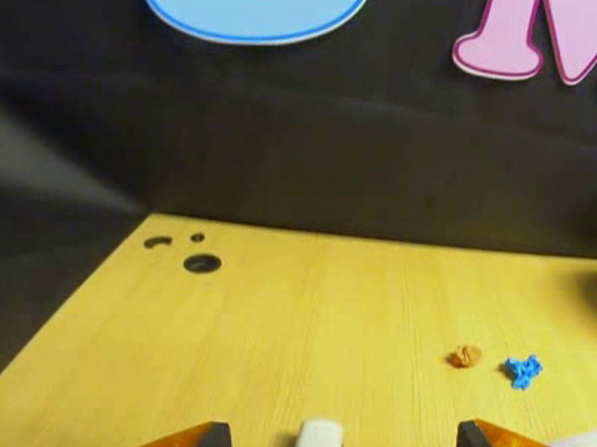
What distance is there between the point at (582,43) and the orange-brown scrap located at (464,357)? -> Around 0.458 meters.
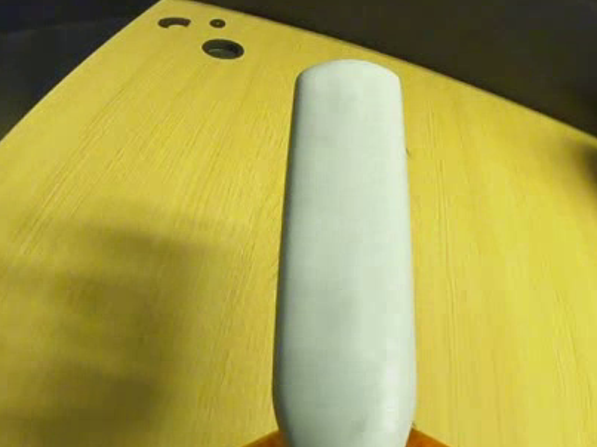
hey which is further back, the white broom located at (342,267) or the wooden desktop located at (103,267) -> I'd go with the wooden desktop.
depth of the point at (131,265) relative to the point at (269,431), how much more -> Looks like 0.062 meters.
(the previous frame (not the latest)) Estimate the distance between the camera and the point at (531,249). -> I'd estimate 0.681 meters.
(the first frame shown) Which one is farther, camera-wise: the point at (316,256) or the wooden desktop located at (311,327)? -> The more distant is the point at (316,256).
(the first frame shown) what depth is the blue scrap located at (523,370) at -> About 0.451 meters from the camera.
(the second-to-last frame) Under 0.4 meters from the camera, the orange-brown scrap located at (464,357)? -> Nope
